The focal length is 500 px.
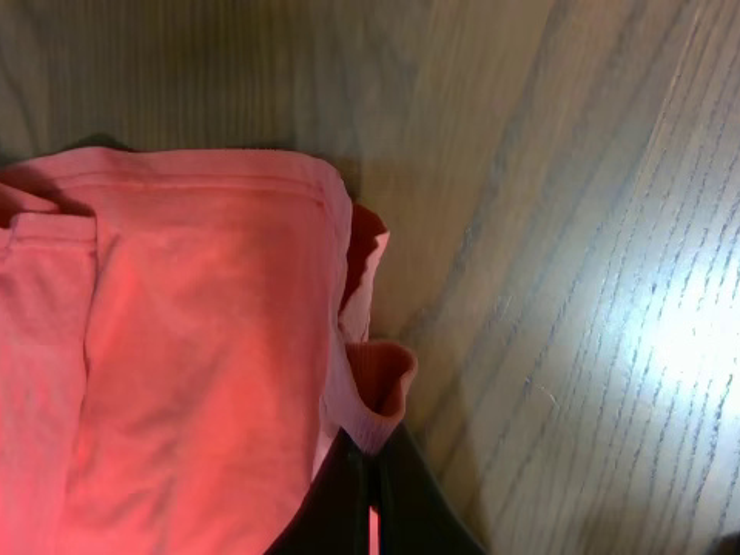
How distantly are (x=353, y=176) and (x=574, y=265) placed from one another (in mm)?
104

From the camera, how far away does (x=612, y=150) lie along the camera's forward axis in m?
0.200

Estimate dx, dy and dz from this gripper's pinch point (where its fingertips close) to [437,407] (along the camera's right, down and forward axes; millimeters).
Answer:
(33, 30, 154)

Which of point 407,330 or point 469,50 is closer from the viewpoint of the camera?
point 469,50

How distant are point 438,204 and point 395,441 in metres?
0.153

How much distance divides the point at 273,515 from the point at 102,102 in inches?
9.46

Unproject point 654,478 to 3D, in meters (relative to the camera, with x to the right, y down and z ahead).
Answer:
(0.135, 0.095, 0.235)

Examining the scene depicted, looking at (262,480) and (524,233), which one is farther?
(262,480)

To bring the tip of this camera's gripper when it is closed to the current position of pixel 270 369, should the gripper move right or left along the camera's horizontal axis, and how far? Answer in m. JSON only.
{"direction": "left", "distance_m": 0.052}

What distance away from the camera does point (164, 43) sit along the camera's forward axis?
0.226 meters

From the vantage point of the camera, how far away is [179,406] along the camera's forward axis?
0.282 m

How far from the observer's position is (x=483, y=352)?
235 millimetres

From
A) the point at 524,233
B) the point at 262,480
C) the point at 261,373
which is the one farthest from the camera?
the point at 262,480

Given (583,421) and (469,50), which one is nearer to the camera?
(469,50)

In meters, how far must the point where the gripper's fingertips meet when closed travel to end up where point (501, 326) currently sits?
0.149

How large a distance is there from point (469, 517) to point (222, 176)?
21.4 cm

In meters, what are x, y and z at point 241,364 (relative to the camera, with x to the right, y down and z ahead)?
(-0.068, 0.046, 0.264)

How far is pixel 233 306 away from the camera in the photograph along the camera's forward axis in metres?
0.254

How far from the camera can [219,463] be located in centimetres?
28.7

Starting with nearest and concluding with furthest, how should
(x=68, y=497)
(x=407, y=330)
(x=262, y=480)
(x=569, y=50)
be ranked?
1. (x=569, y=50)
2. (x=407, y=330)
3. (x=262, y=480)
4. (x=68, y=497)

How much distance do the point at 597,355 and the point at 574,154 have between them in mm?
90

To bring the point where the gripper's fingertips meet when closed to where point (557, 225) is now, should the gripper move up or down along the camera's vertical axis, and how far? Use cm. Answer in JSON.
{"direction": "up", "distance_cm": 5.6}

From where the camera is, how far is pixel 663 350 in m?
0.218

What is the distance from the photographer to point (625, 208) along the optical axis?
0.205 m

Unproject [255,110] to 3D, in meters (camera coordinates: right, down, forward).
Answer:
(-0.052, -0.076, 0.226)

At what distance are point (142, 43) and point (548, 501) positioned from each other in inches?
11.60

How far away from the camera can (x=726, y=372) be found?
21.5 cm
